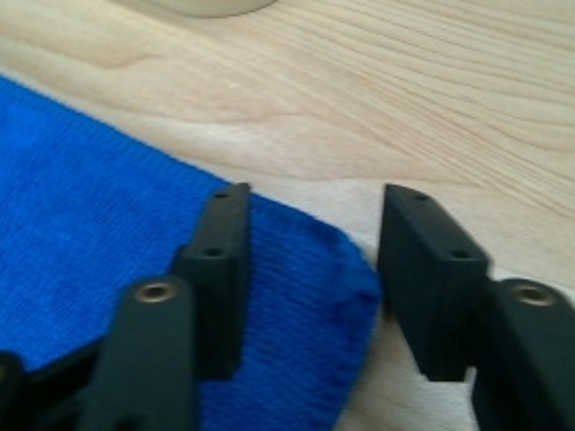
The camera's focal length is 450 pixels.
**From the camera, how far is point (60, 191)? (in inches) Format: JSON**
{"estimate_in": 4.7}

**From where the camera sits, does point (31, 237) lie nearer than point (169, 68)? Format: JSON**
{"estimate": true}

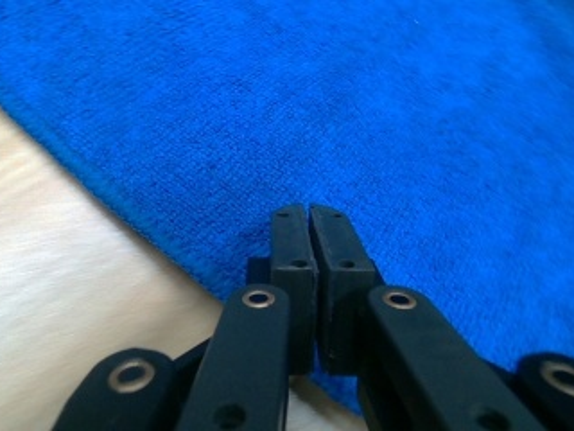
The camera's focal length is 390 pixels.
**From the camera, how far is point (208, 114)? (in inches) Format: JSON**
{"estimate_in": 5.5}

